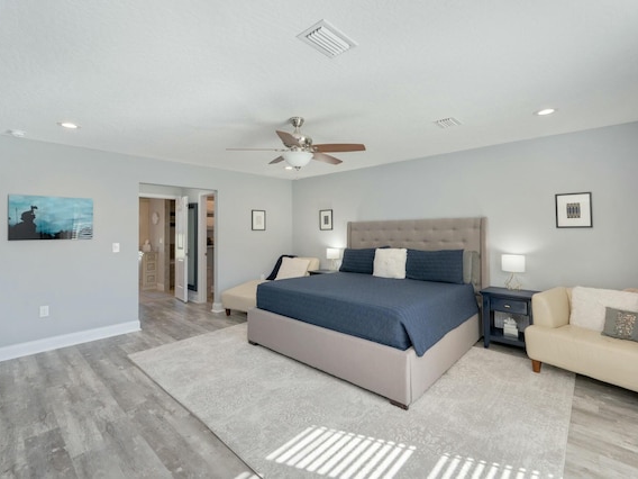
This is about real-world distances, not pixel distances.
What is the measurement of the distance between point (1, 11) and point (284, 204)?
16.8 feet

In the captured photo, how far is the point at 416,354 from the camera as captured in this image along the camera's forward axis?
2546mm

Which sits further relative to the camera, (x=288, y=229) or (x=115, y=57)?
(x=288, y=229)

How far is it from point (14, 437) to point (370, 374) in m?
2.60

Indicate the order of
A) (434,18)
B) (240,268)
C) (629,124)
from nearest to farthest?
(434,18) → (629,124) → (240,268)

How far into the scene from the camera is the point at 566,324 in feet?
10.6

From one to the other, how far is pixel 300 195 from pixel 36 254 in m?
4.28

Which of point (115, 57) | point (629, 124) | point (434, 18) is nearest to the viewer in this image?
point (434, 18)

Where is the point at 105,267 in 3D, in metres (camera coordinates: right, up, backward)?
(-2.93, -0.38, -4.26)

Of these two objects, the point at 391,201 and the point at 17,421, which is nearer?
the point at 17,421

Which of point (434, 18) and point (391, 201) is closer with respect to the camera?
point (434, 18)

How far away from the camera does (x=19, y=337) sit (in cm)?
361

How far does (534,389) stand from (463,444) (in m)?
1.18

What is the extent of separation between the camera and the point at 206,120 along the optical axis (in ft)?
10.3

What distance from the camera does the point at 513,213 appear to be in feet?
13.0

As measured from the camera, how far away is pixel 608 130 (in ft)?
11.1

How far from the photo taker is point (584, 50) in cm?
199

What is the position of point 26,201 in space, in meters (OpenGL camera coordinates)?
(-3.43, 0.44, -3.64)

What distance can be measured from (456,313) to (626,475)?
1.68m

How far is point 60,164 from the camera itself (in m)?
3.87

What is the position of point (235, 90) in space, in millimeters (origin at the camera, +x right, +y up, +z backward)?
(-663, 1176, -2471)

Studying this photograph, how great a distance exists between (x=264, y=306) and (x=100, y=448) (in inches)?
80.1

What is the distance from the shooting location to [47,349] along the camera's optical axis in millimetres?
3754
